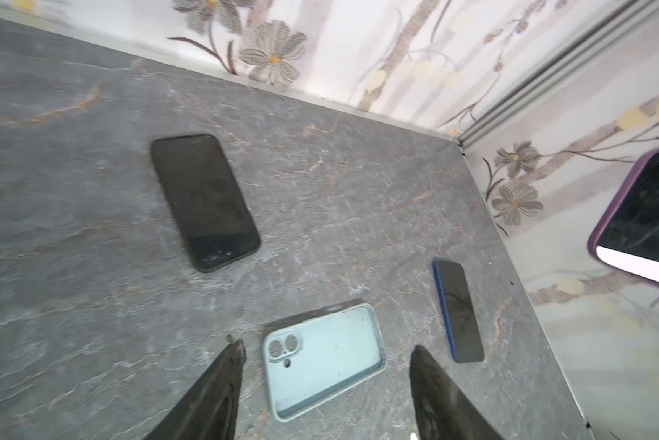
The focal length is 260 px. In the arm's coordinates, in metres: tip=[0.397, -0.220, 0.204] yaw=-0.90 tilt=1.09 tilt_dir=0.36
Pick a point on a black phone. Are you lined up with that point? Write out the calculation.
Black phone: at (205, 201)
Where the gripper would land if lowered straight down: (220, 367)
Offset right in the picture ≈ -0.046 m
Offset up in the picture ≈ 0.149 m
Picture right, in the arm's axes = (cos(yaw), sin(yaw)) = (cos(-0.90), sin(-0.90)) = (0.622, -0.783)
Picture up, in the arm's axes = (-sin(yaw), cos(yaw)) = (0.783, 0.622)
Move = offset right · picture right + offset up · picture up = -0.046 · (0.622, -0.783) + 0.149 · (0.783, 0.622) = (0.088, 0.129) m
Goal = tip + move = (0.397, -0.220) + (0.088, 0.129) = (0.485, -0.091) m
Length of the move = √(0.088² + 0.129²) = 0.156 m
Lined up (within 0.02 m)? 0.156 ≥ 0.02, so no
